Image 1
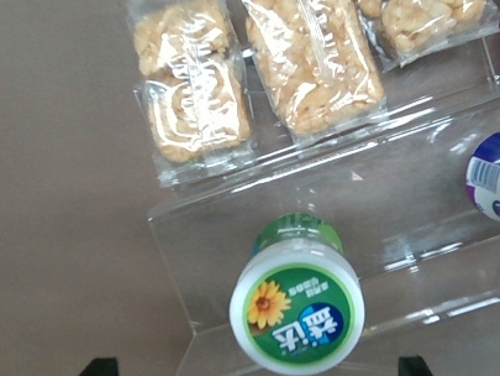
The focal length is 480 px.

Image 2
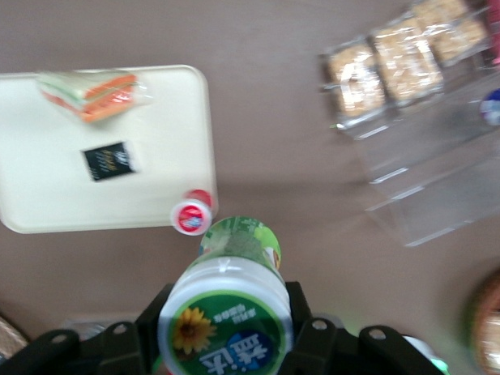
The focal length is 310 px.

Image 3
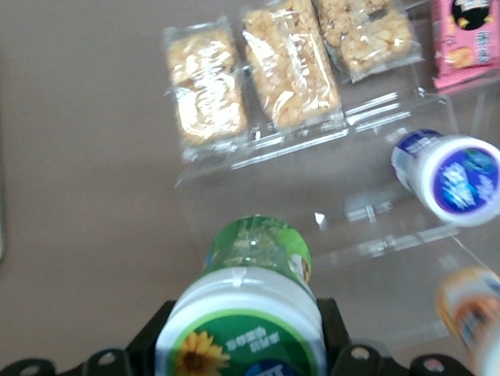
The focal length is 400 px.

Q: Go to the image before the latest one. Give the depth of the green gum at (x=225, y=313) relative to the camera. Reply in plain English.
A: The estimated depth of the green gum at (x=225, y=313) from the camera is 11.5 cm.
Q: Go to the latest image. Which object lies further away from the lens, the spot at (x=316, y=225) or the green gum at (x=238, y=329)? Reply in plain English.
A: When the spot at (x=316, y=225) and the green gum at (x=238, y=329) are compared by camera distance, the farther is the spot at (x=316, y=225).
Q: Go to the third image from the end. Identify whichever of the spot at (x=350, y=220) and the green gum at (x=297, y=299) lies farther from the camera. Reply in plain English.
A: Between the spot at (x=350, y=220) and the green gum at (x=297, y=299), the greater distance from the camera belongs to the spot at (x=350, y=220).
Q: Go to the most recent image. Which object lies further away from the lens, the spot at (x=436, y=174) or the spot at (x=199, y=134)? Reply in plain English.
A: Of the pair the spot at (x=436, y=174) and the spot at (x=199, y=134), the one farther out is the spot at (x=199, y=134).
